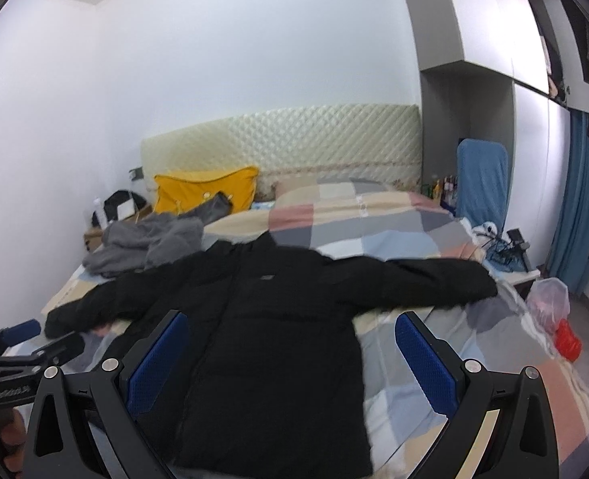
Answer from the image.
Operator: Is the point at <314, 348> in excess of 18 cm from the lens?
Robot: Yes
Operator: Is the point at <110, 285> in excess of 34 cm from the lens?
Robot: Yes
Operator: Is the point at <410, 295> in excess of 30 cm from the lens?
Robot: Yes
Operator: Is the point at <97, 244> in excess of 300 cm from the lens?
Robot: No
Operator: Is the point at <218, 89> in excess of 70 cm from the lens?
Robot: Yes
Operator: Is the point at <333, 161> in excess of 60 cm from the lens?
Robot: Yes
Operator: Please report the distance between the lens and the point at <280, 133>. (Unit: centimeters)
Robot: 121.9 cm
